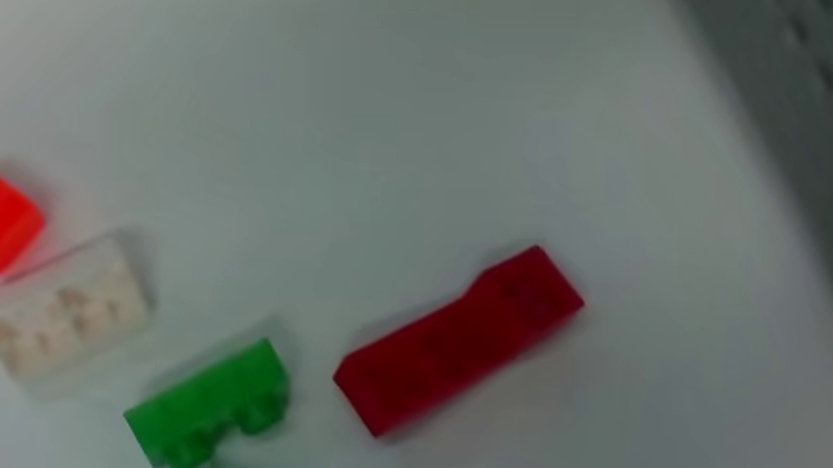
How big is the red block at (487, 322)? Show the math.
True span ~ 5.0 cm
Opposite edges: (352, 405), (564, 276)
Span in pixels = sqrt((564 - 352)**2 + (405 - 276)**2) = 248 px
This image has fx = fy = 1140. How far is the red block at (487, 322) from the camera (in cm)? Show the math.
Depth = focal length * true span / span in pixels = 1140 * 5.0 / 248 = 23.0 cm
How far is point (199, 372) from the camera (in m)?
0.232
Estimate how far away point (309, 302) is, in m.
0.237
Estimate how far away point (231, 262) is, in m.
0.240
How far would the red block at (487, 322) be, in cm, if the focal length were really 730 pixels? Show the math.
Depth = focal length * true span / span in pixels = 730 * 5.0 / 248 = 14.7 cm
